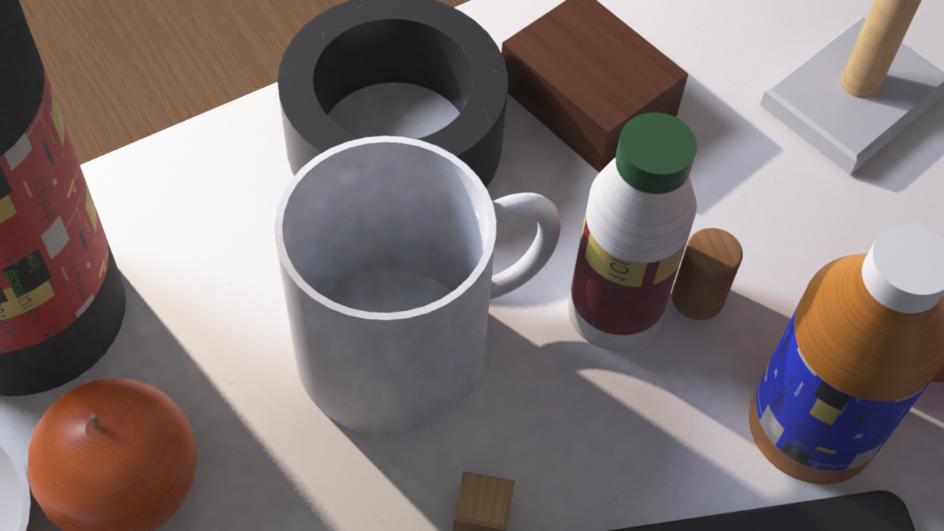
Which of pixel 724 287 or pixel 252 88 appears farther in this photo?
pixel 252 88

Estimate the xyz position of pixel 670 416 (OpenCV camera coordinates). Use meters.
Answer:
(0.089, 0.068, 0.575)

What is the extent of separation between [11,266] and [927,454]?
0.395 metres

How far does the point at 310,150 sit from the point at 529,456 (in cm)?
17.2

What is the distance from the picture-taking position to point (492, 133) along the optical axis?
1.979ft

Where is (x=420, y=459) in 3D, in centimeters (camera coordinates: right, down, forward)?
(-2.2, 8.5, 55.9)

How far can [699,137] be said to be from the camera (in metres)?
0.660

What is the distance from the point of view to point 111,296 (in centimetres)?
57.0

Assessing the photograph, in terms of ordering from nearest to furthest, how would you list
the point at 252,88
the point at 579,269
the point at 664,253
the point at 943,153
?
the point at 664,253 → the point at 579,269 → the point at 943,153 → the point at 252,88

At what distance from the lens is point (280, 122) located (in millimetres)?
655

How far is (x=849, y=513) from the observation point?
0.541m

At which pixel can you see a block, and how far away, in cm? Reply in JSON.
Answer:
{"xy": [483, 503], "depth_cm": 52.6}

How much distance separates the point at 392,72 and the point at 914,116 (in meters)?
0.270

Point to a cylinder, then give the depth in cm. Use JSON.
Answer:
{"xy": [706, 273], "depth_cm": 56.8}

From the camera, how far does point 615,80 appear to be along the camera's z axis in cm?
63.5

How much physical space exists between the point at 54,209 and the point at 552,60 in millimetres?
262

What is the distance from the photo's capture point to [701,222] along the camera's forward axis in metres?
0.632

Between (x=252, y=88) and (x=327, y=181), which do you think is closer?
(x=327, y=181)

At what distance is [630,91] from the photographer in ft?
2.071
